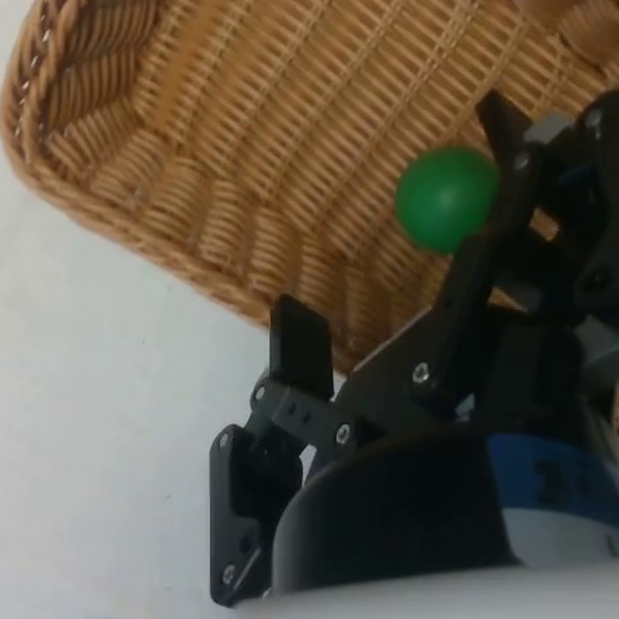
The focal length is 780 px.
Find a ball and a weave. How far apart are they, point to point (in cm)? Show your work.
Ball: pixel (446, 196), depth ≈ 30.8 cm
Weave: pixel (209, 128), depth ≈ 34.3 cm
Difference across the image ≈ 10.3 cm
Depth difference = 34.3 − 30.8 = 3.5 cm
Total distance = √(difference across the image² + depth difference²) = √(10.3² + 3.5²) = 10.9 cm
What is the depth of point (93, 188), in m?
0.31
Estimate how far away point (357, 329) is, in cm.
34.5
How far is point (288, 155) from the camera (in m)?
0.34
